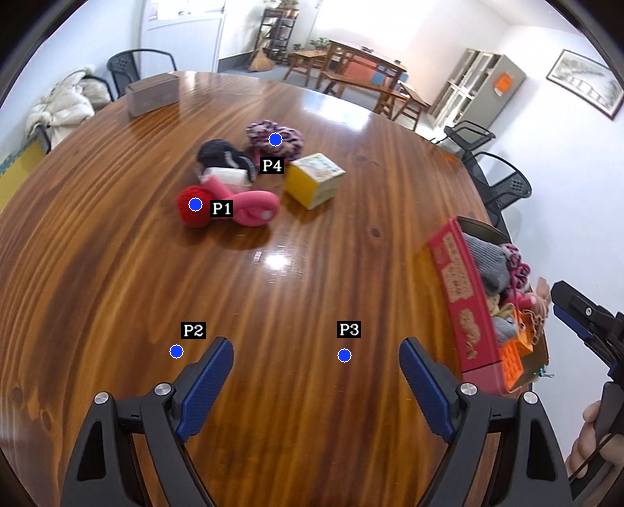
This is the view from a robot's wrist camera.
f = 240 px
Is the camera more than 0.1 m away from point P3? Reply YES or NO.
YES

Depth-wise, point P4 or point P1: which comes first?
Point P1, I think.

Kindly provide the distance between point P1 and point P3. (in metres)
About 0.197 m.

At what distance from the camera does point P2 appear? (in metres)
Estimated at 0.167 m.

